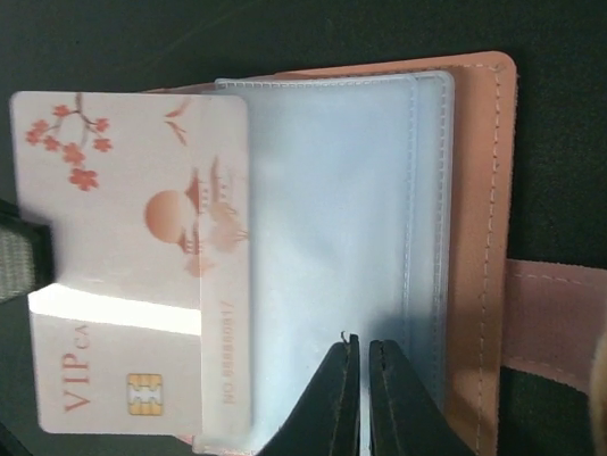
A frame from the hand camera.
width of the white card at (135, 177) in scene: 4.6 centimeters
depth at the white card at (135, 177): 10.3 centimeters
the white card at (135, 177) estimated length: 8.4 centimeters
